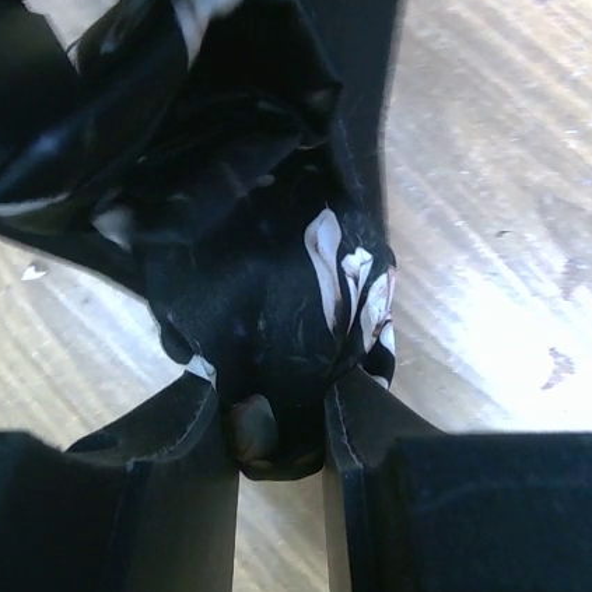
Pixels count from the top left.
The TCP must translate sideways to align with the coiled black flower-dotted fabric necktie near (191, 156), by 1.2 cm left.
